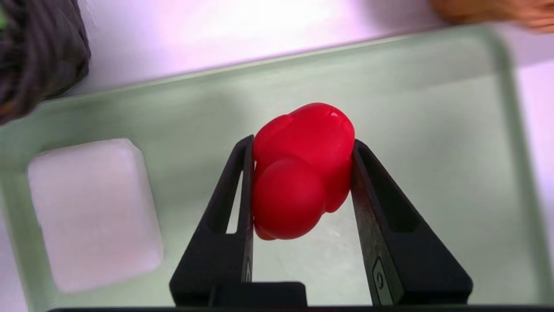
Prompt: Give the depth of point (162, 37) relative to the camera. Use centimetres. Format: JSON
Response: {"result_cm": 19.9}

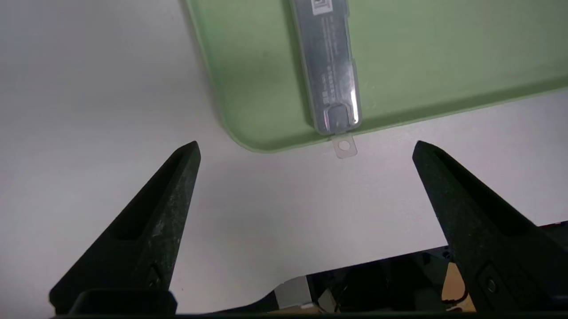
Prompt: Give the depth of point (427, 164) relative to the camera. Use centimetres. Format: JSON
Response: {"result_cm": 10.9}

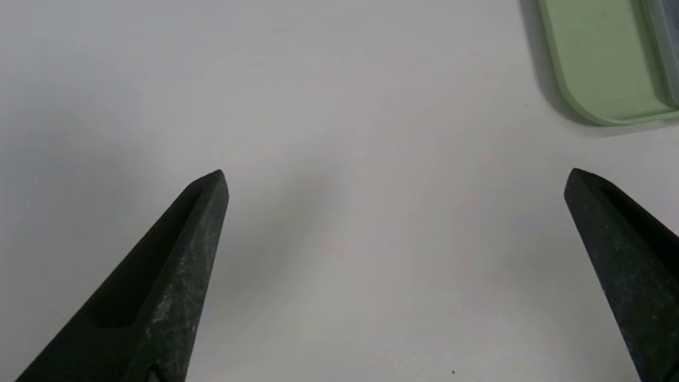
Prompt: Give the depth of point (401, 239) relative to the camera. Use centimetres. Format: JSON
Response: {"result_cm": 25.3}

